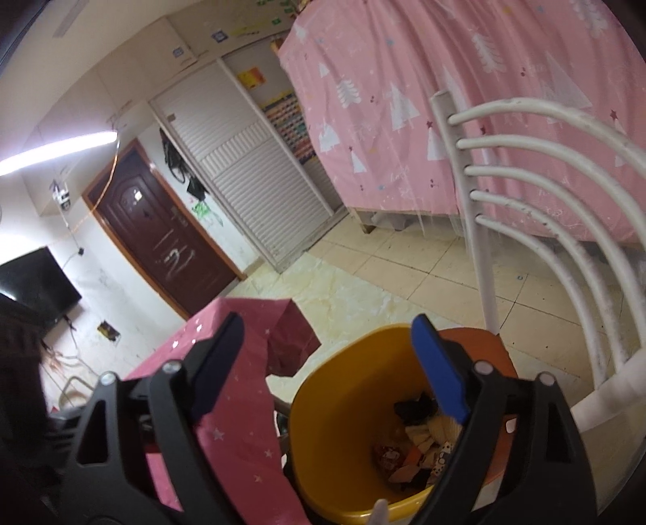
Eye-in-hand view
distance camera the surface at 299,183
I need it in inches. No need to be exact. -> 85 in.
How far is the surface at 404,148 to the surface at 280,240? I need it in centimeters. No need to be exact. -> 142 cm.
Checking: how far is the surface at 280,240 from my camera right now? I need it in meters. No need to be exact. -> 2.19 m.
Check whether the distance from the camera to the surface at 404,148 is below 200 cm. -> Yes.
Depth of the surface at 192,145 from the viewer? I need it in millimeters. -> 1681 mm.
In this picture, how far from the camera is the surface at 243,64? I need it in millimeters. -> 1707 mm.
